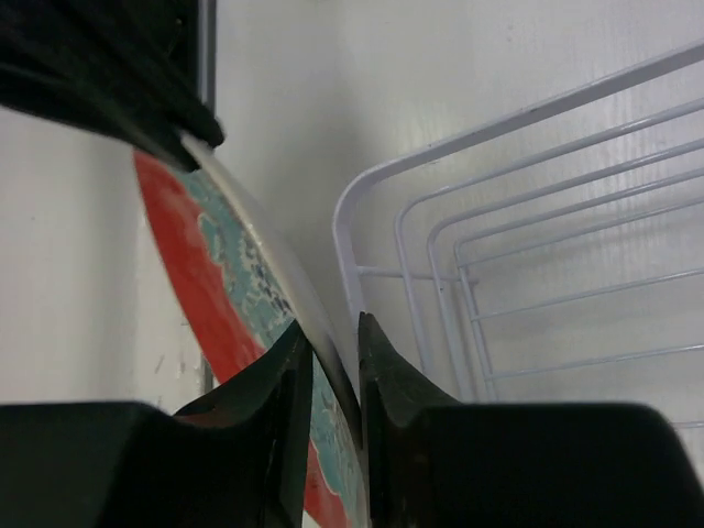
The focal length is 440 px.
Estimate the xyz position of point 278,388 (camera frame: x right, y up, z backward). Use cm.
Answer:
(-1.5, -2.4, -8.5)

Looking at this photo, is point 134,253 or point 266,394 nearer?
point 266,394

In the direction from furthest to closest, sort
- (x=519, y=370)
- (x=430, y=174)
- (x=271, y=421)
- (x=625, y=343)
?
(x=430, y=174) → (x=519, y=370) → (x=625, y=343) → (x=271, y=421)

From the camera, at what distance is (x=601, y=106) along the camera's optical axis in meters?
0.223

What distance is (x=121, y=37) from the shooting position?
12.6 centimetres

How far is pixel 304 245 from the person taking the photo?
0.310 metres

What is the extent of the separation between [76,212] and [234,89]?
25.1 centimetres

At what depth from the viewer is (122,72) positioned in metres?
0.129

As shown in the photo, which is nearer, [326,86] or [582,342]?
[582,342]

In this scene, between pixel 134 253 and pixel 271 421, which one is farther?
pixel 134 253

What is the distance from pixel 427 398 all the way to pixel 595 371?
17.8 cm

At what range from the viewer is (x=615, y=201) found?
0.218m

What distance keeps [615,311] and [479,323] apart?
68 millimetres

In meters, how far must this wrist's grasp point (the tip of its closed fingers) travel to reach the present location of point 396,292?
0.127

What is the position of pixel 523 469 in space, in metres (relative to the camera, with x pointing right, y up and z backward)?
(0.012, -0.014, -0.031)

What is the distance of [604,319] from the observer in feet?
0.710

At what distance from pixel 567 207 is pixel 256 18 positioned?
11.22 inches

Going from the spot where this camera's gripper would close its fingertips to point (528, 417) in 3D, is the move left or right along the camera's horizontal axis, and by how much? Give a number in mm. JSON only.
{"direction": "right", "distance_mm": 19}

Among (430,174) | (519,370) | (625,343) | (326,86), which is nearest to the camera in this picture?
(625,343)

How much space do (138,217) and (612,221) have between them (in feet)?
1.285

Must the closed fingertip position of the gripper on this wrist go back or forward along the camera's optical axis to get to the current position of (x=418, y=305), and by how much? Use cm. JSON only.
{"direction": "forward", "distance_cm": 11.5}

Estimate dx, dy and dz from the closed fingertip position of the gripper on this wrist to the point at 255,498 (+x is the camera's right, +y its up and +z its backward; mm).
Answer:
(-9, -13, 89)

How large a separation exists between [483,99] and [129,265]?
34.7 cm

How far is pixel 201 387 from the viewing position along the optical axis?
1.144 ft

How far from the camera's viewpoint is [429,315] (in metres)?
0.261

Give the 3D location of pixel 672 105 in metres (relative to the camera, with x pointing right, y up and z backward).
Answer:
(0.154, 0.078, -0.208)

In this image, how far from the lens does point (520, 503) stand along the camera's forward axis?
0.029m
